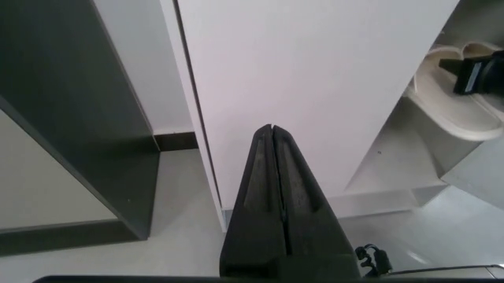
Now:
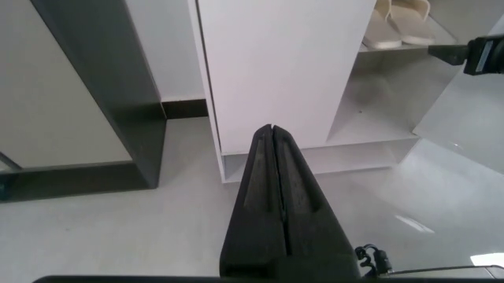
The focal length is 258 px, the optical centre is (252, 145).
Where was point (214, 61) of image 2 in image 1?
[213, 123]
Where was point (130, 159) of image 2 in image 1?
[114, 217]
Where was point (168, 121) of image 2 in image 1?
[162, 154]
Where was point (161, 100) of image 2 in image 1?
[154, 133]
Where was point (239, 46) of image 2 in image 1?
[245, 107]
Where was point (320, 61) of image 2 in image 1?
[344, 119]
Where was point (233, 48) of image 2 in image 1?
[237, 108]
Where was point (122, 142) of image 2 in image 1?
[104, 203]
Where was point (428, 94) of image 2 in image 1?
[463, 140]
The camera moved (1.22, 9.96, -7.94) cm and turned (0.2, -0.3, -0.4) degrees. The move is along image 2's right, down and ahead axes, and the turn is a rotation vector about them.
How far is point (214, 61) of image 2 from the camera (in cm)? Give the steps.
In image 1: (213, 123)
Lens distortion: small
Corrected for the turn = (213, 123) rotated by (-0.2, 0.3, 0.4) degrees = (215, 124)
Disparity in y = 124 - 61 = 63 px
Pixels from centre = 124 - 145 = -21 px
Depth = (focal length * move down - pixels from centre * move ahead) / disparity = (258 * 9.96 - (-21) * (-7.94)) / 63 = (2569.68 - 166.74) / 63 = 2402.94 / 63 = 38.1 cm
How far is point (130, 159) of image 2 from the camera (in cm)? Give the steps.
In image 1: (114, 217)
Lens distortion: small
Corrected for the turn = (114, 217) rotated by (-0.2, 0.3, 0.4) degrees = (115, 217)
Disparity in y = 217 - 159 = 58 px
Pixels from centre = 217 - 145 = 72 px
Depth = (focal length * move down - pixels from centre * move ahead) / disparity = (258 * 9.96 - 72 * (-7.94)) / 58 = (2569.68 - (-571.68)) / 58 = 3141.36 / 58 = 54.2 cm
